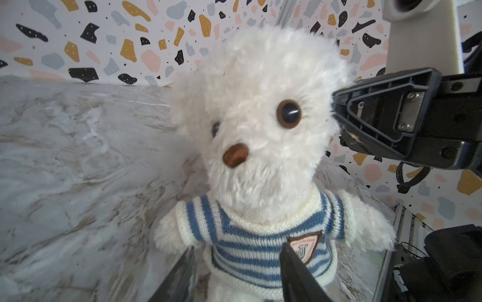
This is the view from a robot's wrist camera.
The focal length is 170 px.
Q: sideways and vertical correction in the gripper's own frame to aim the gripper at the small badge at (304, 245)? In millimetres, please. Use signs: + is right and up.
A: 60, -44
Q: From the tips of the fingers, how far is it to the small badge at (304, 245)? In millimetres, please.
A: 85
